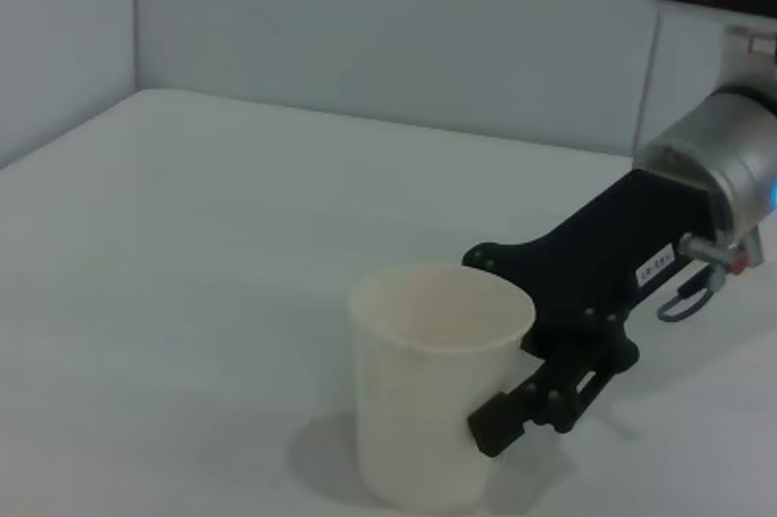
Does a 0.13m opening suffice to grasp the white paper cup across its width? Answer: yes
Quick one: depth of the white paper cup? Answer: Roughly 0.474m from the viewpoint.
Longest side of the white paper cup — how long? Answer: It's about 0.100m long.
